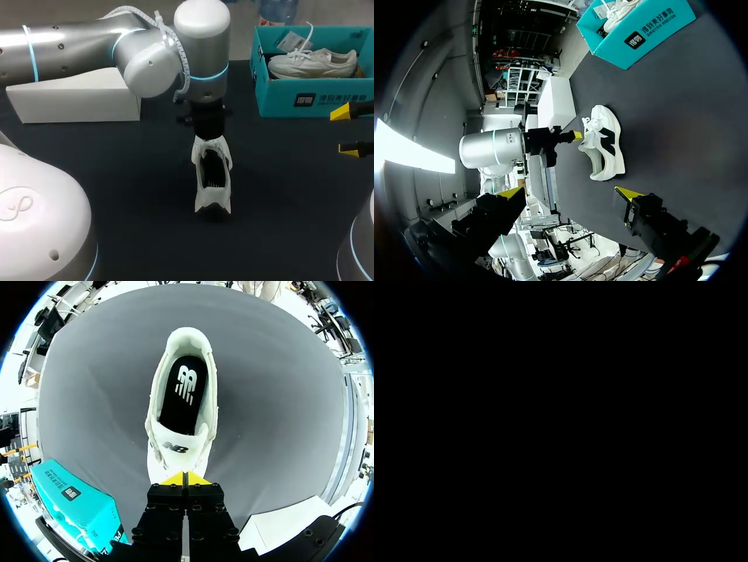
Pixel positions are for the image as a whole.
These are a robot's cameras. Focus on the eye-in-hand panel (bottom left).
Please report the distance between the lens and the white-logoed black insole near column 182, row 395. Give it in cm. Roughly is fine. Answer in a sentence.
The camera is separated from the white-logoed black insole near column 182, row 395 by 19 cm.
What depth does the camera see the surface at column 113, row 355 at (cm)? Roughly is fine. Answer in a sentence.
The camera is separated from the surface at column 113, row 355 by 22 cm.
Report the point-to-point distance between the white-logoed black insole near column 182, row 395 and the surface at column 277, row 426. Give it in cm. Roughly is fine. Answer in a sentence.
From the white-logoed black insole near column 182, row 395 to the surface at column 277, row 426 it is 21 cm.
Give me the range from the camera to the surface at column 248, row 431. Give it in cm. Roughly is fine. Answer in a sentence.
The surface at column 248, row 431 is at a depth of 22 cm.
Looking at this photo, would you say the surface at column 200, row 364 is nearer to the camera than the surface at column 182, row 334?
no
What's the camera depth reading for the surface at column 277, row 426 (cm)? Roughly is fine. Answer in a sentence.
Looking through the camera, the surface at column 277, row 426 is about 22 cm away.
